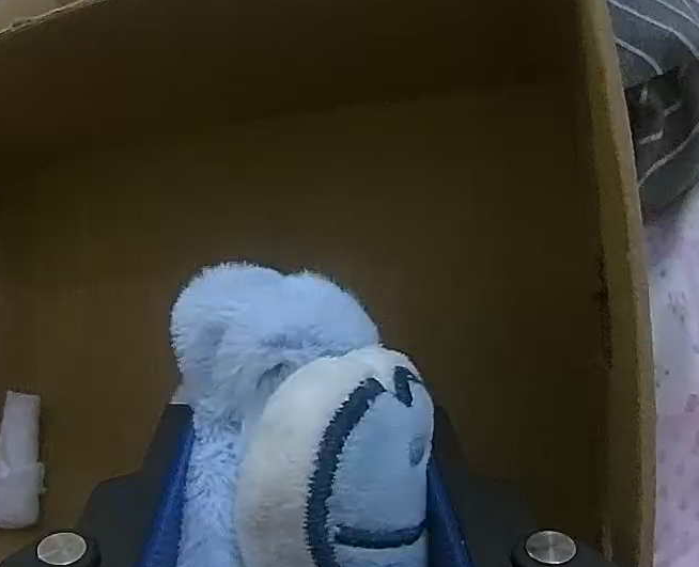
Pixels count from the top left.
Checking: how far is the spot at pixel (640, 353) from the spot at pixel (232, 397)? In cm, please. Answer in JSON.
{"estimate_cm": 7.2}
How much distance separates the camera from the spot at pixel (640, 353)? In cm, please. Answer in JSON.
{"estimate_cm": 11.0}
The spot at pixel (232, 397) and the spot at pixel (429, 281): which one is nearer to the camera? Answer in JSON.
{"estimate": "spot at pixel (232, 397)"}
Under 10 centimetres from the camera, the spot at pixel (685, 159)? Answer in JSON.
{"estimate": false}
Give me the range from the camera to the spot at pixel (408, 525). In cm, please. Answer in JSON.
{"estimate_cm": 9.0}
Between the spot at pixel (517, 45) and the spot at pixel (322, 239), what's closest to the camera? Answer in JSON.
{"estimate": "spot at pixel (517, 45)"}
